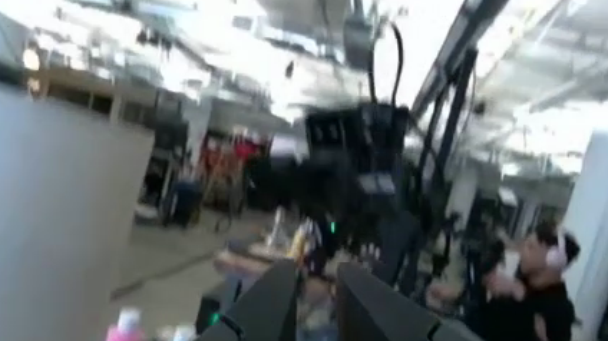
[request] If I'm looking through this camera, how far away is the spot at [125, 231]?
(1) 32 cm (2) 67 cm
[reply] 1
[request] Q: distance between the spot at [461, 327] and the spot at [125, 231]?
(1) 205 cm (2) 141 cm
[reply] 1
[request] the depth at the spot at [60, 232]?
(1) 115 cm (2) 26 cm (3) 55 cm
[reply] 2
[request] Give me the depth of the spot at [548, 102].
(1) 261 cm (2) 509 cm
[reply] 2
